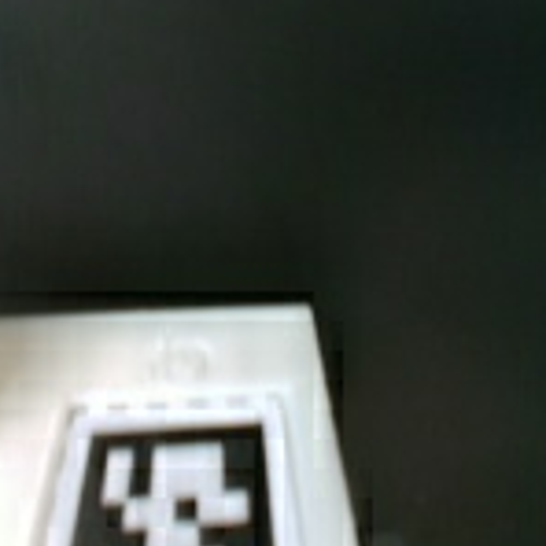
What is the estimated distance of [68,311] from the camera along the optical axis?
0.303ft

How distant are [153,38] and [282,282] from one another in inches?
1.18

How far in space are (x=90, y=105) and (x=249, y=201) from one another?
26 mm

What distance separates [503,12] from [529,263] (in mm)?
25

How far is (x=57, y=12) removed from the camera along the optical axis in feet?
0.272

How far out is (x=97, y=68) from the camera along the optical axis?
0.085 metres

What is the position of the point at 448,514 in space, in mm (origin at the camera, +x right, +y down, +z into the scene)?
(32, 25, 109)

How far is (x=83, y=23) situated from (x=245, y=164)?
27mm

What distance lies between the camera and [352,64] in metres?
0.090

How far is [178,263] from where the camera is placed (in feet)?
0.306

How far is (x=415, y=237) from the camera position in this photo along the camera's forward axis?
0.098 meters

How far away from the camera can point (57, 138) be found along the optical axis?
0.087 metres

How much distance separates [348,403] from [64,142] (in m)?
0.053

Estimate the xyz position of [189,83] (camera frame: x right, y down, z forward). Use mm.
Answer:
(-13, -16, 88)

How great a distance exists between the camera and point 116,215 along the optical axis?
9.0cm

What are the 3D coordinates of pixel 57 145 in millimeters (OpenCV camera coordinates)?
(-33, -11, 87)

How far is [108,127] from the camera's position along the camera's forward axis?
0.287ft
